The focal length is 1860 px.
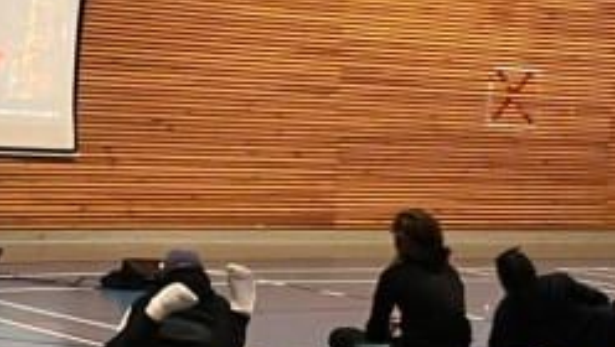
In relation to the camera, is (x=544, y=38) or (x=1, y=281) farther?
(x=544, y=38)

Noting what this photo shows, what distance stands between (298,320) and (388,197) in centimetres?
728

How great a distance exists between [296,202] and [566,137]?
4.13m

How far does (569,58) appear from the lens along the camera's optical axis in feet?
75.8

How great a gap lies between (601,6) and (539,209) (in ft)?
8.84

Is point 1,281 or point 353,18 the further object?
point 353,18

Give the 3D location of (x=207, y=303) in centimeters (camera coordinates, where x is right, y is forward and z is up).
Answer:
(-53, 981, -68)

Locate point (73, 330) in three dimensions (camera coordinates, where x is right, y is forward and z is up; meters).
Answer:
(-1.66, 13.28, -1.12)

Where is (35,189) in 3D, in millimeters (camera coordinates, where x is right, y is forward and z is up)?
(-2771, 19066, -164)

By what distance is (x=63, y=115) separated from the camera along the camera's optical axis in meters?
19.2

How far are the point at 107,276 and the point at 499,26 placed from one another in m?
7.50

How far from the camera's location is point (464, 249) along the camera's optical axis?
2225 cm

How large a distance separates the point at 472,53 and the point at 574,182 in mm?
2364

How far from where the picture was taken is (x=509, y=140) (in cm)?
2276

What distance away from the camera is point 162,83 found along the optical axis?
65.2 ft

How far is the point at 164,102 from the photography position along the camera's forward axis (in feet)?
65.3

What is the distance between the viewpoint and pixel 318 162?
69.4ft

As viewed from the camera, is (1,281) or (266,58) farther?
(266,58)

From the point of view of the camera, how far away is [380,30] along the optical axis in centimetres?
2148

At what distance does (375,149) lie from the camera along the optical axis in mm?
21581

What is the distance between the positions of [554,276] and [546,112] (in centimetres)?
1048
